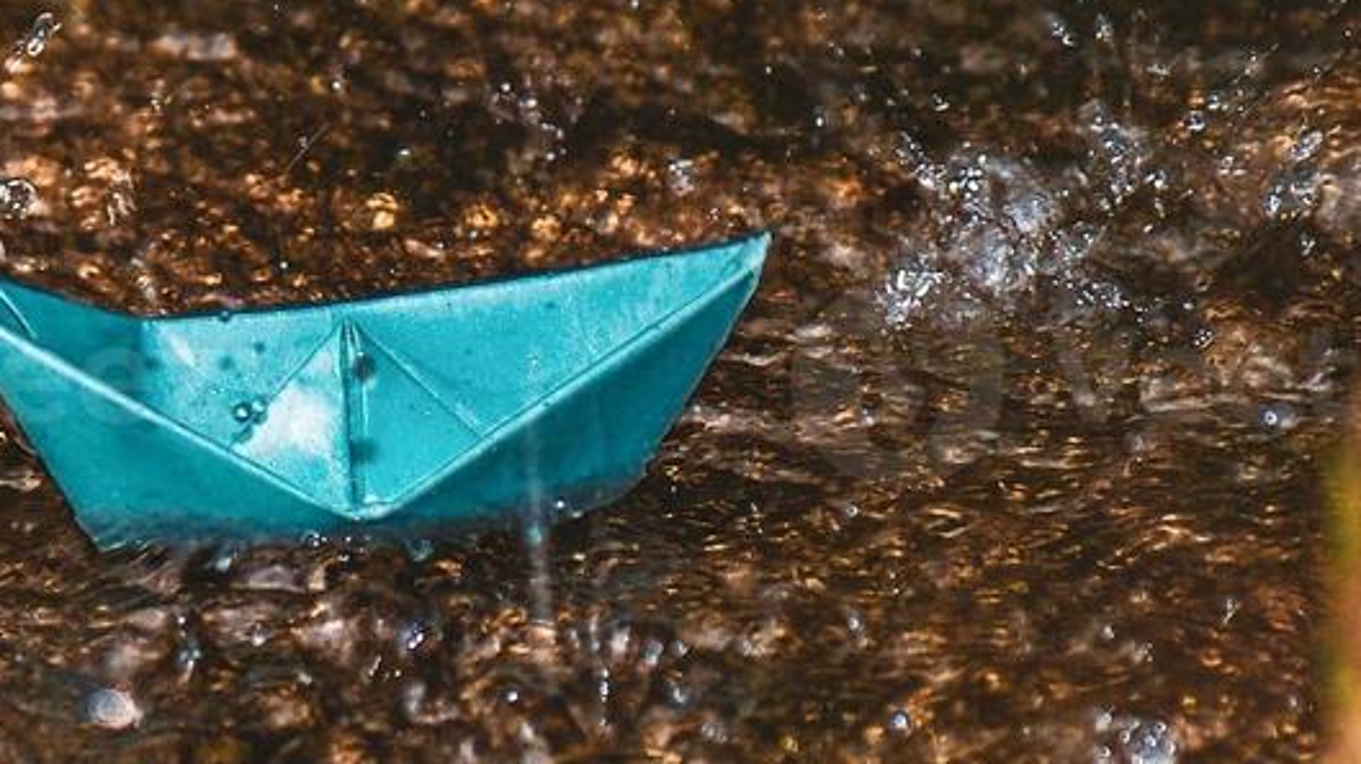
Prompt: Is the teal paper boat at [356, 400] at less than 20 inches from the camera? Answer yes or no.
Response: No

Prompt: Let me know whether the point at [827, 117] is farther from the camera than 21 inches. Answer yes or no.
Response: Yes

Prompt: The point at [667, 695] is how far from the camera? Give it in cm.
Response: 63.3 centimeters

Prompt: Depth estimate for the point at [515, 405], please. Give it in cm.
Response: 64.6 centimeters

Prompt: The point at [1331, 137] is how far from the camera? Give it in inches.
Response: 28.1 inches

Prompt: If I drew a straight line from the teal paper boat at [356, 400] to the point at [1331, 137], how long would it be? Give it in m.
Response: 0.237 meters

